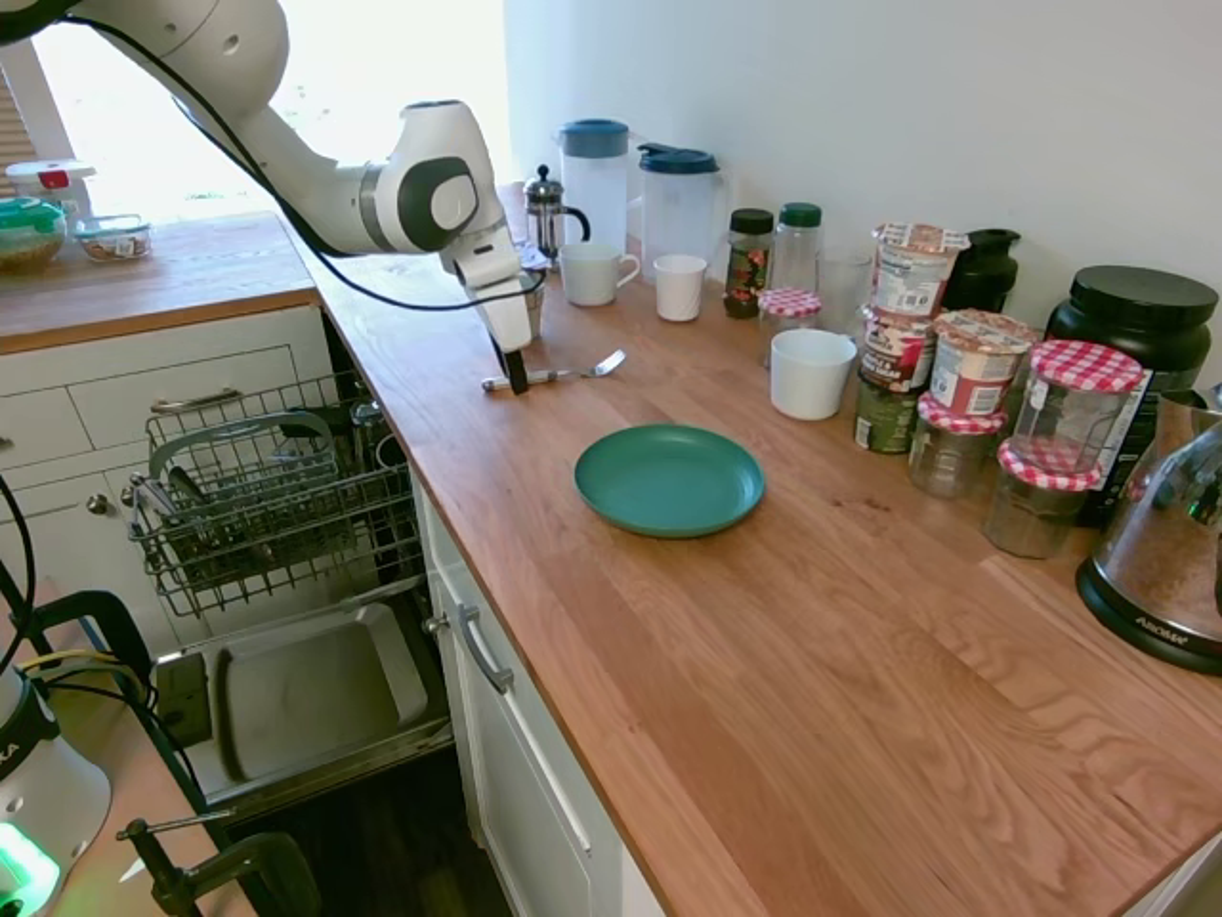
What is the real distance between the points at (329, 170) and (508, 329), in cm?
23.5
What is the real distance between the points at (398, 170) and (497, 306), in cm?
16.8
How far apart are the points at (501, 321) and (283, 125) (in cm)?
27.3
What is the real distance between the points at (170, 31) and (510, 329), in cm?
39.8
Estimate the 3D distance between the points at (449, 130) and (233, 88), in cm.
23.9
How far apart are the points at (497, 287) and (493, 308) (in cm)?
2.3
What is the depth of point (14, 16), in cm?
37.5
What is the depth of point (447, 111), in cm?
73.7
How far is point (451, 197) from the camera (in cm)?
72.7
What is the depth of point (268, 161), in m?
0.679
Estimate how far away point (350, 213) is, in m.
0.721
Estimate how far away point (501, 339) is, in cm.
81.7
